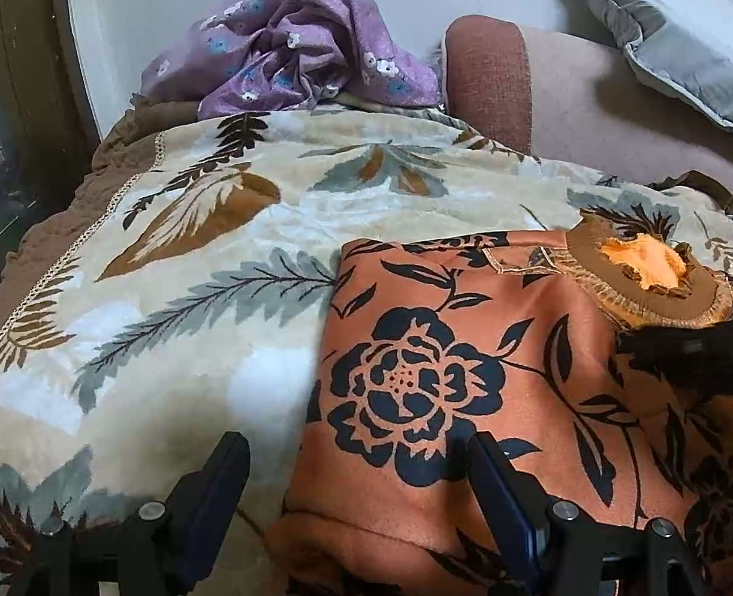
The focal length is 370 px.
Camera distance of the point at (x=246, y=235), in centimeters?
Depth: 25.8 centimeters.

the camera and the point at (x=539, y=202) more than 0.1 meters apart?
Yes

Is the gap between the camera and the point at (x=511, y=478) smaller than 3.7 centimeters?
No

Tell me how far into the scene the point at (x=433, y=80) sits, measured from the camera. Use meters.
About 0.420 meters.

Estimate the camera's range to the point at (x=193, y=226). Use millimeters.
Roughly 269 millimeters from the viewpoint.

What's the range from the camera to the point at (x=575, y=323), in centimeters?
Its depth is about 15.5 centimeters.

